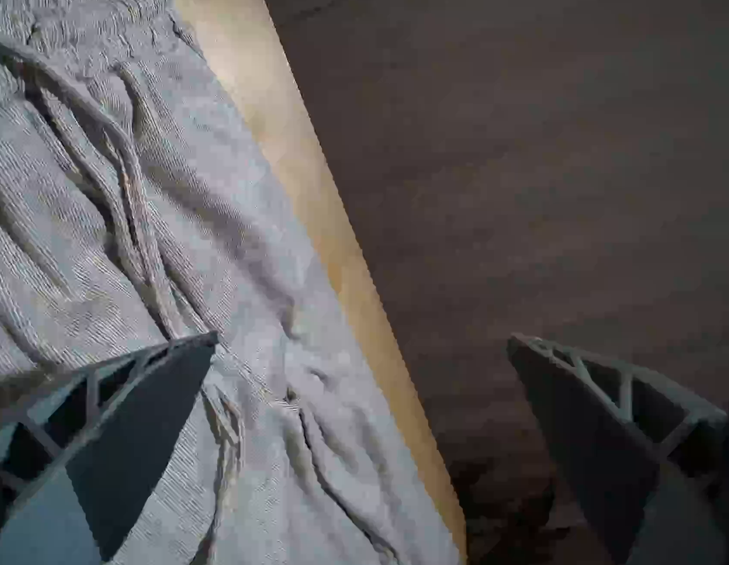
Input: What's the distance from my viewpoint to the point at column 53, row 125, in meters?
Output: Roughly 0.154 m.
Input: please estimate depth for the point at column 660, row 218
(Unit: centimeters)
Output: Roughly 104.4 cm.
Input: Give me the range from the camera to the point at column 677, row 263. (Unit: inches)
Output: Roughly 43.6 in.
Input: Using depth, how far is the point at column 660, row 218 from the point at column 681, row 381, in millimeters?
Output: Roughly 652 mm.
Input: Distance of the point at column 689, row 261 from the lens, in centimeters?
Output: Roughly 110.0 cm.
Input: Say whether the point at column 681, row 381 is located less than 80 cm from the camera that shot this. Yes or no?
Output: No.
